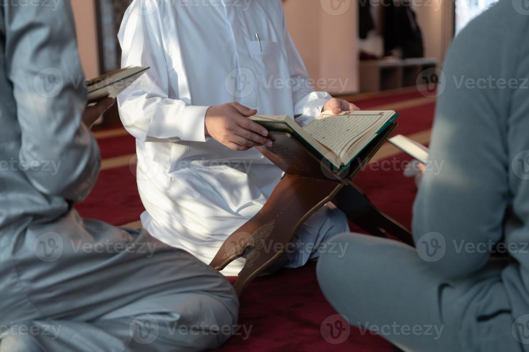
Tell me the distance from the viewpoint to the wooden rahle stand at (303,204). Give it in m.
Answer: 1.64 m
